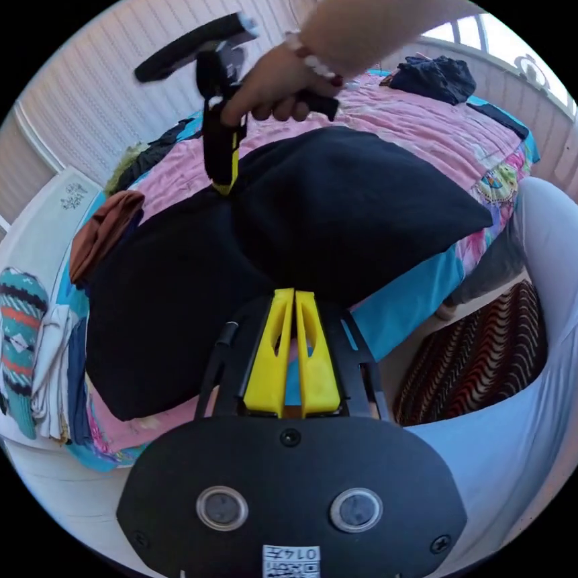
Work out how far pixel (x=174, y=240) is from the camera's viewpoint. (Unit: centimeters) Just the number.
20.5
Pixel (x=180, y=162) and pixel (x=424, y=235): which of them is farther from the lens?
pixel (x=180, y=162)
in the picture how much farther away pixel (x=383, y=305) is than pixel (x=223, y=428)
(Unit: centimeters) Just the number.
15.2
